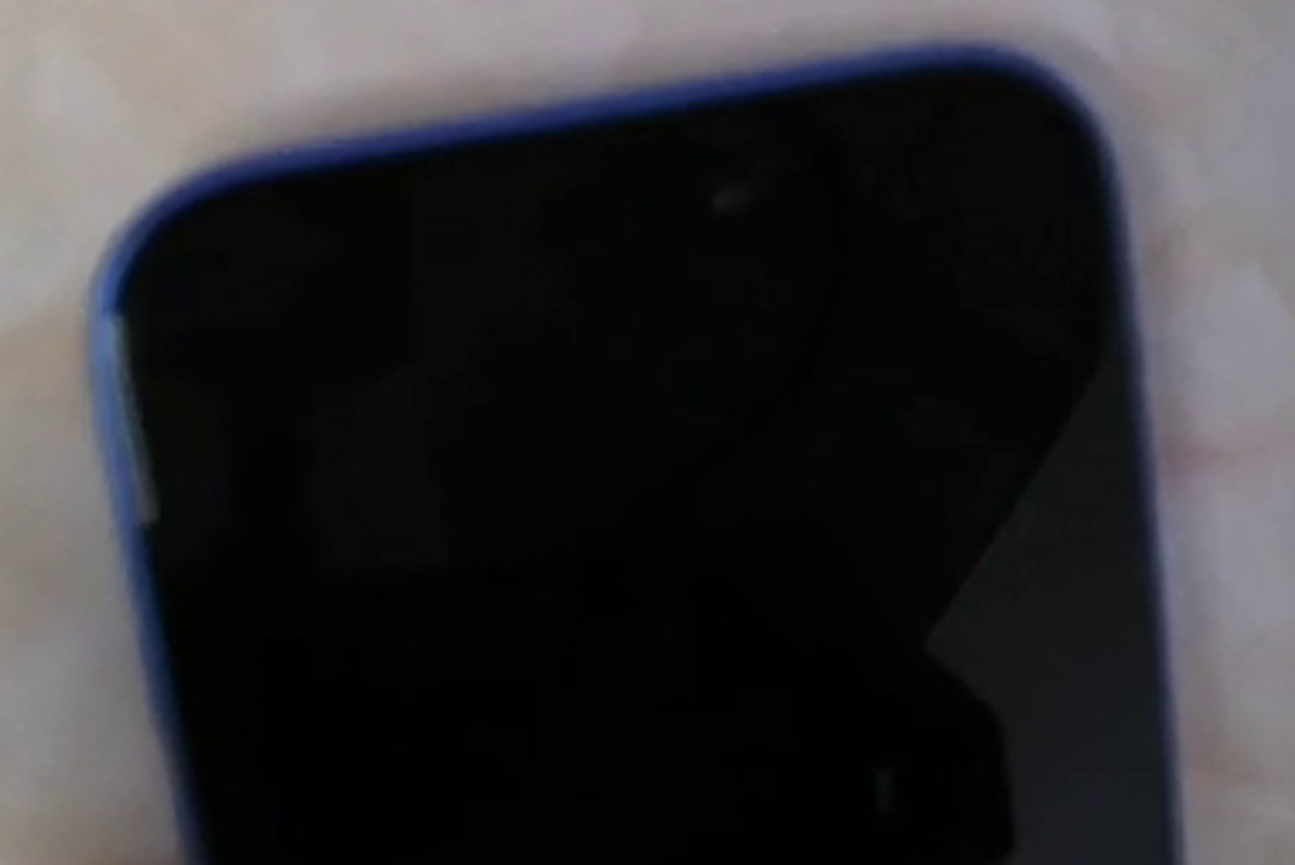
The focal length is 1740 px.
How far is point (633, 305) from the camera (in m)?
0.117
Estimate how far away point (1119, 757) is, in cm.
12.7
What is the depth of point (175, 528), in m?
0.113
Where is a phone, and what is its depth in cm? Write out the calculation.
Position in the image: (633, 480)
Opposite edges: (153, 671), (1157, 580)
Size in pixels = √((1157 - 153)² + (671 - 580)²) = 1008 px
Actual size ≈ 7.3 cm
Depth = focal length · actual size / size in pixels = 1740 · 7.3 / 1008 = 12.6 cm
